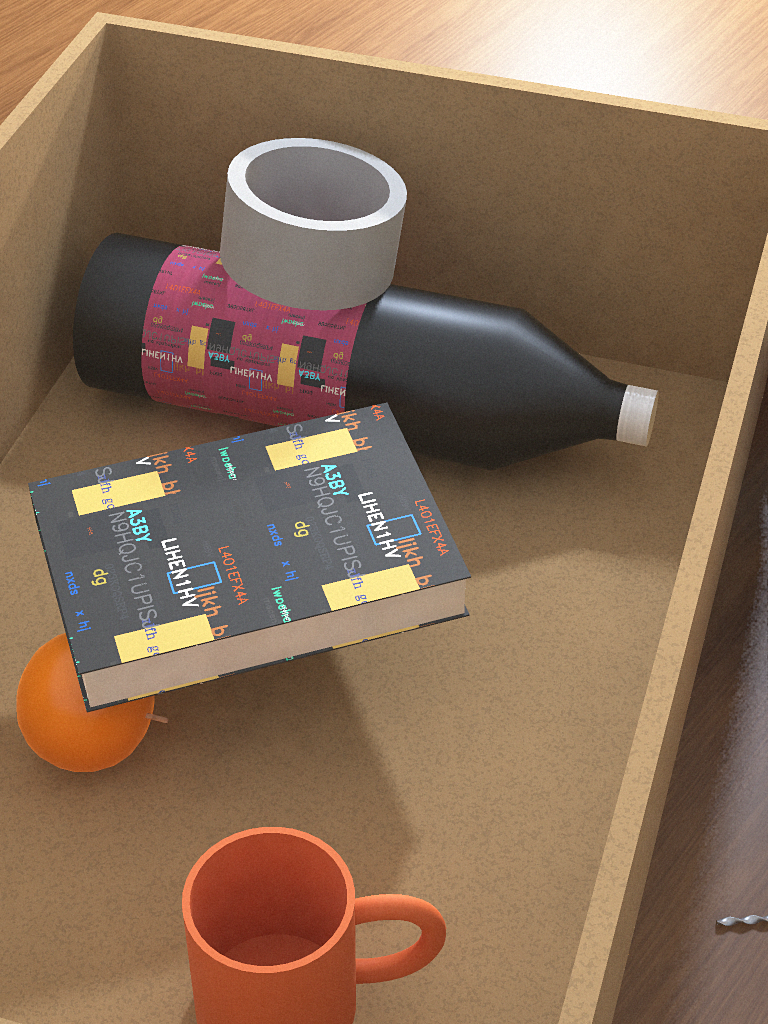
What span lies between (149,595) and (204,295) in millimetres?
228

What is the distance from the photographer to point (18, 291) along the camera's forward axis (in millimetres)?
971

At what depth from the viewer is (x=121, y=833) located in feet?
2.680

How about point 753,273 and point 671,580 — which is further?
point 753,273

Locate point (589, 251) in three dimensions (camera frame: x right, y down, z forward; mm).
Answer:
(115, -145, 1015)

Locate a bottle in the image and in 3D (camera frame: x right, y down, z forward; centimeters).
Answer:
[344,359], at (-2.1, -7.9, 94.7)

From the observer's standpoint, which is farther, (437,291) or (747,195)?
(437,291)

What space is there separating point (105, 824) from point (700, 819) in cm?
27.0

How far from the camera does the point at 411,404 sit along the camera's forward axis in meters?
0.944

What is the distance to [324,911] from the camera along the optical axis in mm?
749

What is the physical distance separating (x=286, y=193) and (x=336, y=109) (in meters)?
0.057

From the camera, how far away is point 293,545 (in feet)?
2.680

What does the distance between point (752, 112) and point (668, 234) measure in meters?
0.315

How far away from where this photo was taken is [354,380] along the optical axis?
0.948 metres

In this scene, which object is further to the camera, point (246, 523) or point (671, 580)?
point (671, 580)

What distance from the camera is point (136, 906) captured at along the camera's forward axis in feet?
2.589

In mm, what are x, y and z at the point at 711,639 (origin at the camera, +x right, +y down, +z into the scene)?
(163, 64, 907)

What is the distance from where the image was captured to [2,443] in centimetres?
99.1
